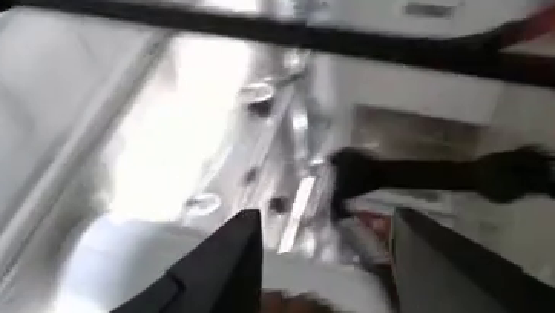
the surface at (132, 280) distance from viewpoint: 264 centimetres.
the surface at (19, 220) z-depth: 237 centimetres.
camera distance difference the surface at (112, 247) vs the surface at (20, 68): 37 centimetres.
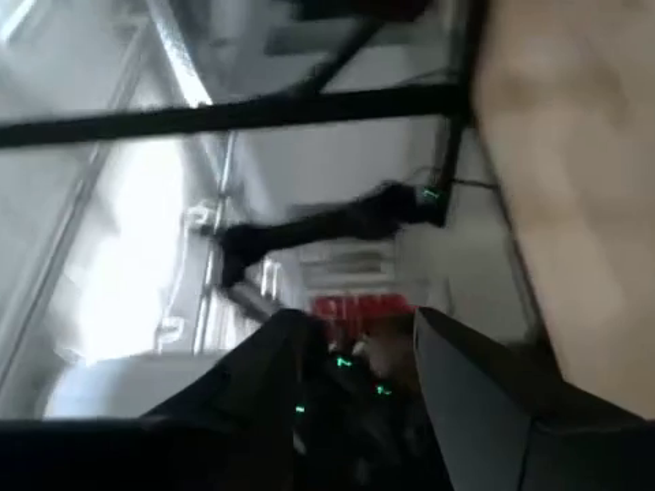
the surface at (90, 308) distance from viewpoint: 293 centimetres.
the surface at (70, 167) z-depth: 271 centimetres.
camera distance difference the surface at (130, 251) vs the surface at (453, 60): 278 centimetres.
